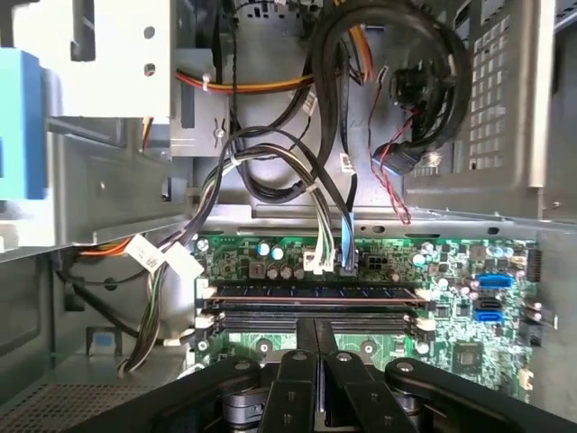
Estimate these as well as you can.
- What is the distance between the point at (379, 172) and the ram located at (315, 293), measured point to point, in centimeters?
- The direct distance between the point at (379, 172) and the ram located at (315, 293) works out to 9.7 centimeters.
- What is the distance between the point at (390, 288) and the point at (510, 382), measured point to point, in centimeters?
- The direct distance between the point at (390, 288) and the point at (510, 382) works out to 11.8 centimeters.
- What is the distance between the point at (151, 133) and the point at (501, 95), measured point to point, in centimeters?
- The direct distance between the point at (151, 133) and the point at (501, 95) works out to 20.9 centimeters.
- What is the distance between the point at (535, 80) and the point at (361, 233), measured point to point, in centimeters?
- The direct distance between the point at (535, 80) and the point at (361, 233) works out to 15.5 centimeters.
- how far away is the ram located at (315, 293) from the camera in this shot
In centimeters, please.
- In camera coordinates, the ram located at (315, 293) has a depth of 23.2 centimeters.
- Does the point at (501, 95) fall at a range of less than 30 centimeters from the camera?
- Yes
